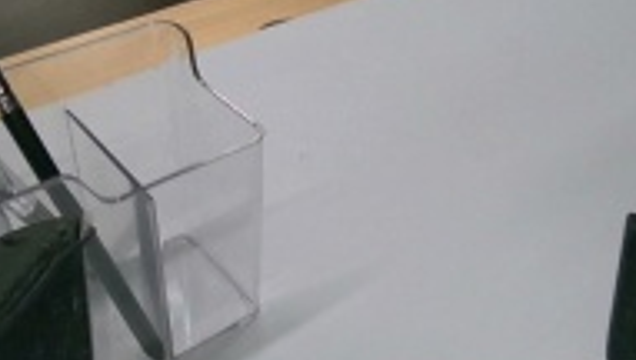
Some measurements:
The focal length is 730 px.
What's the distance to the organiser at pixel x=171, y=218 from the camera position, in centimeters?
~22.0 centimeters
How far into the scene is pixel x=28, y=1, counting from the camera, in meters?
~1.846 meters
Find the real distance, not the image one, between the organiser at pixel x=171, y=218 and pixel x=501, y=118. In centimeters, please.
~23.5 centimeters
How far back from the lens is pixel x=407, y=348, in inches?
~10.8 inches
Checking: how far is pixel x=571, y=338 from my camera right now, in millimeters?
~284 millimeters
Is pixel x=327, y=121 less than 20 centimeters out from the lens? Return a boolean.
False
